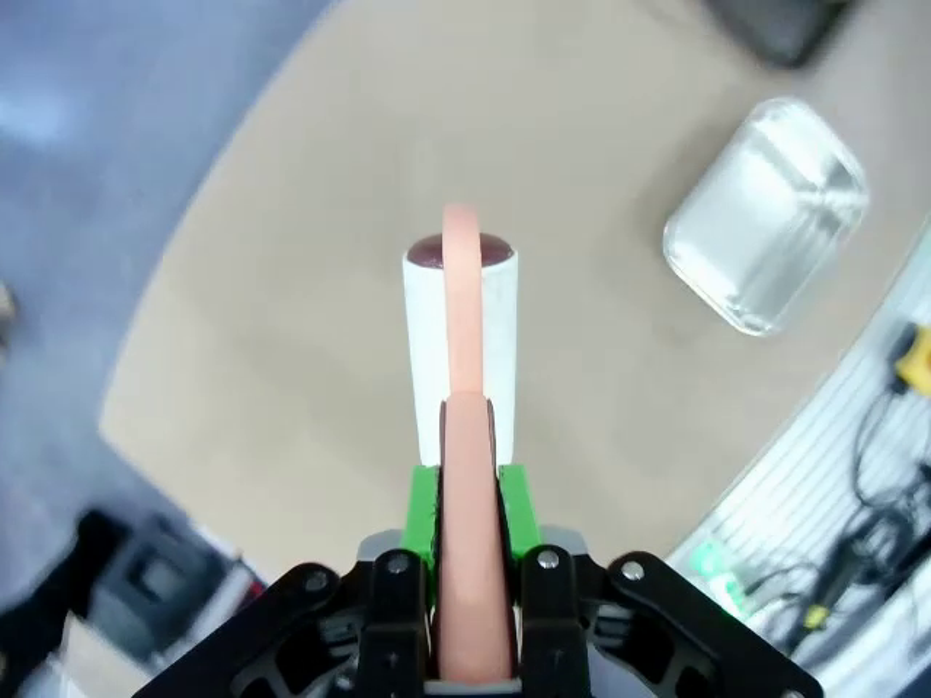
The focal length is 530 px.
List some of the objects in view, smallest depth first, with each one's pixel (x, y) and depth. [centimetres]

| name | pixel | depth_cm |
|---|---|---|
| black object | [682, 665] | 8.4 |
| clear plastic container | [783, 197] | 40.8 |
| yellow plastic part | [914, 368] | 52.1 |
| black object | [847, 562] | 60.7 |
| yellow plastic part | [815, 615] | 63.9 |

